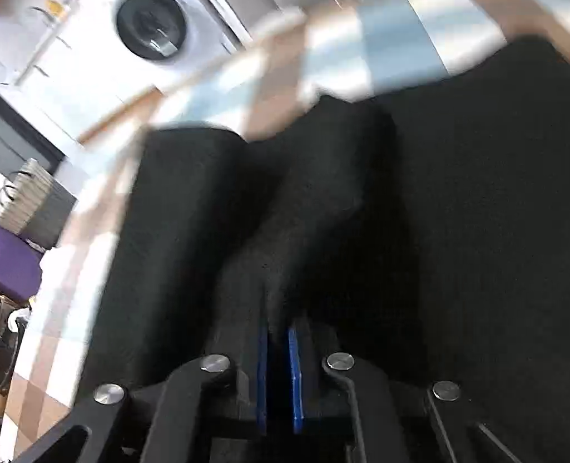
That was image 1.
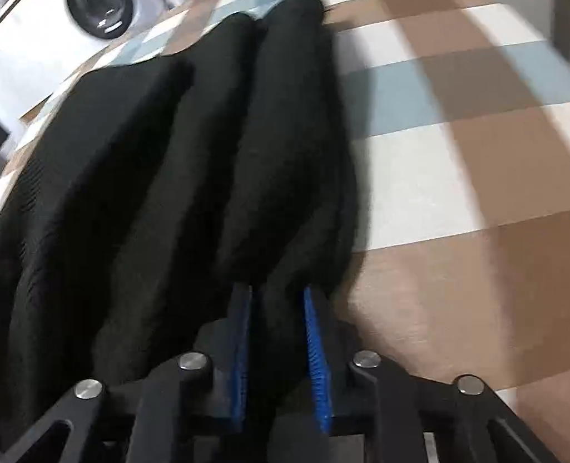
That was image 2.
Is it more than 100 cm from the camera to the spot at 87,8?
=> Yes
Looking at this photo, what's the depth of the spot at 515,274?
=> The depth of the spot at 515,274 is 12.2 cm.
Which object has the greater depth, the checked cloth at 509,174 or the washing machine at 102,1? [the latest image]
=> Given the checked cloth at 509,174 and the washing machine at 102,1, the farther one from the lens is the washing machine.
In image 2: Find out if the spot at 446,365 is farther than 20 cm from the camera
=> No
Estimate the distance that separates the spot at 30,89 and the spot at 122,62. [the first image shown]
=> The distance from the spot at 30,89 to the spot at 122,62 is 105.6 cm.
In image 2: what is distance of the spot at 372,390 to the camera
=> Along the camera's viewing axis, the spot at 372,390 is 7.3 cm out.
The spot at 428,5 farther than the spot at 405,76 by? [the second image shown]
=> Behind the spot at 405,76, at a greater camera distance, sits the spot at 428,5, by 3.9 cm.
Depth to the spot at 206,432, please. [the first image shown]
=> The spot at 206,432 is at a depth of 6.6 cm.
